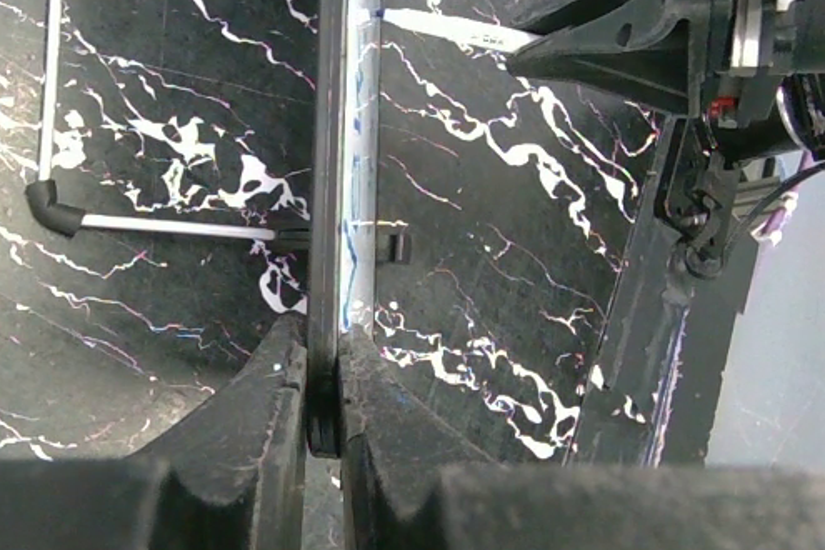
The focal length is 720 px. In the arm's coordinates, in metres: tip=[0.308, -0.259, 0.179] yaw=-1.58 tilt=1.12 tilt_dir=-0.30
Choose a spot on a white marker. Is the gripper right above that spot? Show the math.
White marker: pixel (455, 29)
Spot straight below the gripper: (110, 349)
Error right in the image ~ 0.118 m
Error up in the image ~ 0.135 m
Image right, in the arm's axes = (cos(yaw), sin(yaw)) = (cos(-1.58), sin(-1.58)) = (-0.009, -1.000)
Image up, in the arm's axes = (-sin(yaw), cos(yaw)) = (1.000, -0.009)
Move = error right * image right + error up * image up = 0.118 * (-0.009, -1.000) + 0.135 * (1.000, -0.009) = (0.134, -0.119) m
Target = tip + move = (0.308, -0.259) + (0.134, -0.119) = (0.442, -0.378) m
Distance to move = sqrt(0.134**2 + (-0.119)**2) = 0.179 m
Lined up (within 0.02 m)? 0.179 >= 0.02, so no
